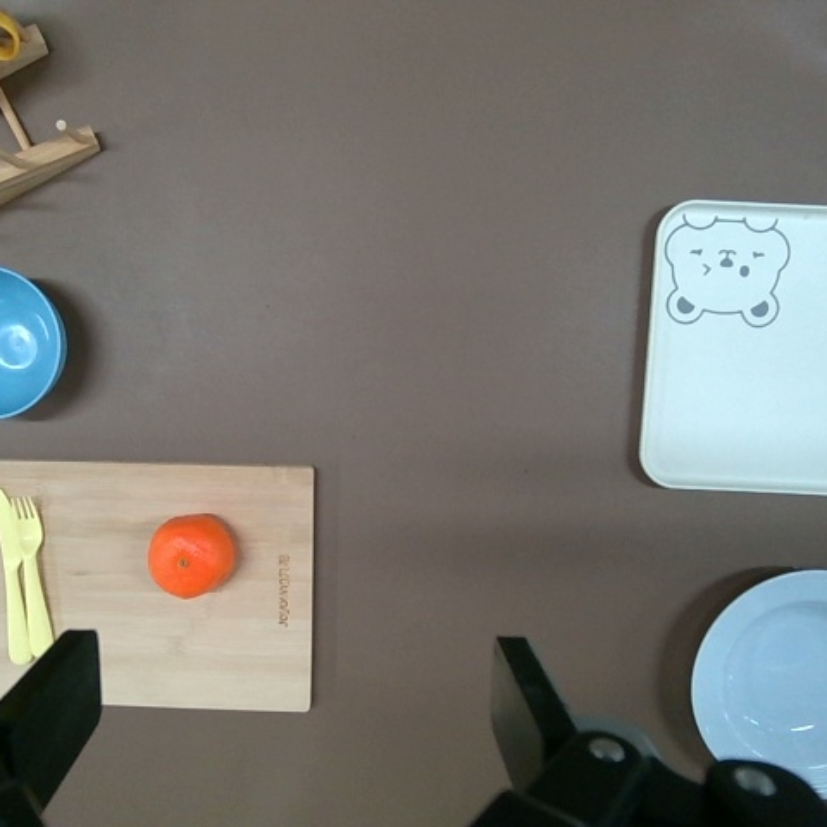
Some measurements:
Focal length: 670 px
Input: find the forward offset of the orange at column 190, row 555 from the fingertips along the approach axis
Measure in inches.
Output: ~16.1 in.
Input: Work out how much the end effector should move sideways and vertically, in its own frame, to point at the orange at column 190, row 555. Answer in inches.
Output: Left 4.7 in, down 3.6 in.
